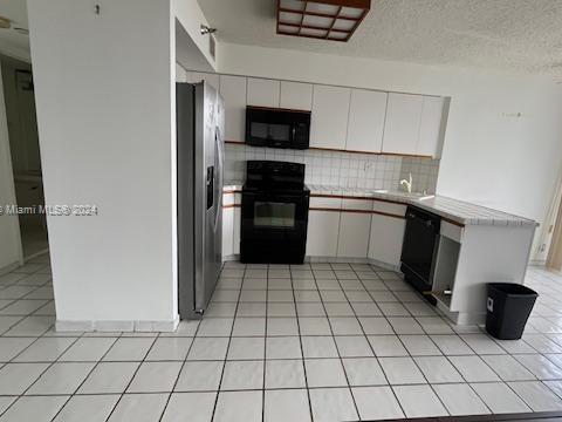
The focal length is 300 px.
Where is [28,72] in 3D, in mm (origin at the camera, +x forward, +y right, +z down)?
(4740, -3600, -2000)

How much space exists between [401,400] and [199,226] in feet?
5.79

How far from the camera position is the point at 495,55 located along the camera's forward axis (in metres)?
3.06

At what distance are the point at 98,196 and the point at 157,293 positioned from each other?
2.55 ft

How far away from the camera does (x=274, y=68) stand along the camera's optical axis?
3.61 m

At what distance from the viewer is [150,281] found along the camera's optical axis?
7.42 feet

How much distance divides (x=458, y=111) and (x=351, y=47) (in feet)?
5.48

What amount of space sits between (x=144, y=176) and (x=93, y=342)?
1182 millimetres

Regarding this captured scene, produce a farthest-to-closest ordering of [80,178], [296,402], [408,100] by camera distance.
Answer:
1. [408,100]
2. [80,178]
3. [296,402]

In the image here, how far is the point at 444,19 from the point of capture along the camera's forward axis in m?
2.40

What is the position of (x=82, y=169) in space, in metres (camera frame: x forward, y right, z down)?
(2.12, -1.29, -0.27)

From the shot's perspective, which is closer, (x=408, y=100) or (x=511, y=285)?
(x=511, y=285)

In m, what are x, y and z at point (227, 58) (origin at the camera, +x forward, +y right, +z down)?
(3.60, -0.60, -1.78)

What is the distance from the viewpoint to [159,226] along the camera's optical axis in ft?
7.19

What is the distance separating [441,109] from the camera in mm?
3707

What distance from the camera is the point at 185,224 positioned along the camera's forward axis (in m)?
2.37

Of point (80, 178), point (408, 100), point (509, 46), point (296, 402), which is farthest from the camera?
point (408, 100)

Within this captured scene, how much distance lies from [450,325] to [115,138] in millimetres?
2961

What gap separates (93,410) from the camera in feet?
5.37

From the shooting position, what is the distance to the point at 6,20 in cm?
262

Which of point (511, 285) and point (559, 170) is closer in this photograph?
point (511, 285)

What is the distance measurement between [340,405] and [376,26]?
9.77 ft

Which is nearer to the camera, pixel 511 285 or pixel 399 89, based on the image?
pixel 511 285
